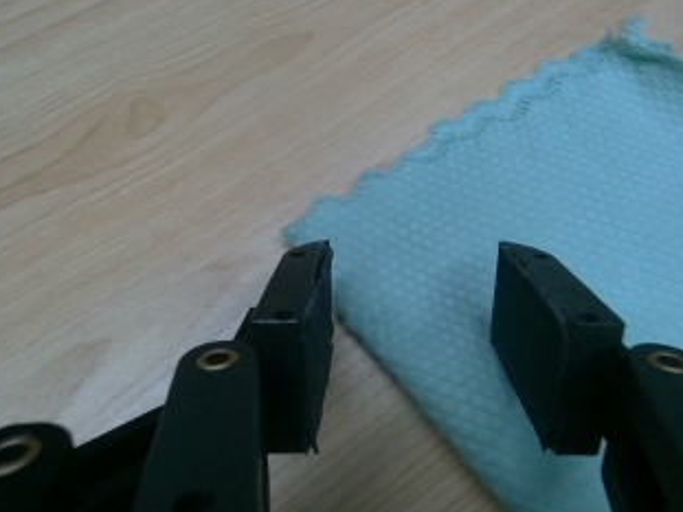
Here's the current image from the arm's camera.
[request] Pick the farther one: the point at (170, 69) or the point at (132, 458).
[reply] The point at (170, 69).
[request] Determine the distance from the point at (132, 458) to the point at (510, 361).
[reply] 6.3 cm.
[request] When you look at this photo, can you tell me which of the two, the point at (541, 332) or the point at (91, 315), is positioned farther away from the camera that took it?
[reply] The point at (91, 315).
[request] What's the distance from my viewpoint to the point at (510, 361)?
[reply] 8.6 cm.
